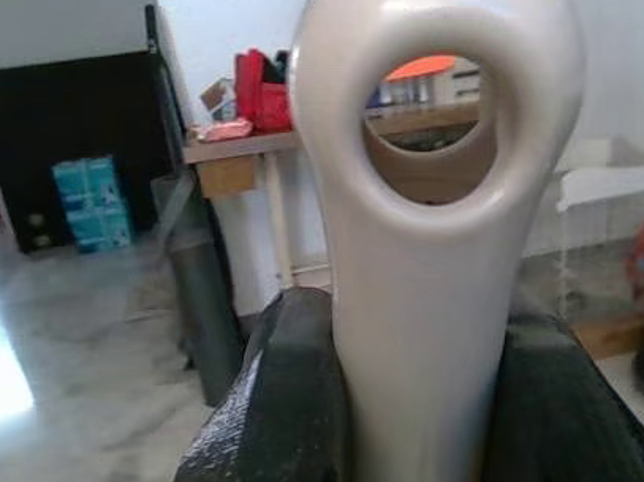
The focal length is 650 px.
1. What's the camera's distance to the surface at (499, 285)?
around 6.7 cm
2. Estimate depth: the surface at (461, 256).
around 6.3 cm
3. How far does the camera sit from the surface at (454, 312)?
around 6.6 cm
4. distance camera the surface at (391, 387)
around 7.1 cm
5. quick q: the surface at (529, 150) under 3 cm from the cam? True or false?
false
6. The surface at (358, 381) — depth?
around 7.4 cm
7. Could you estimate how far the surface at (355, 354) is from the camera?
around 7.2 cm
8. Checking: how far is the surface at (529, 150) from the surface at (454, 312)?
around 1.8 cm
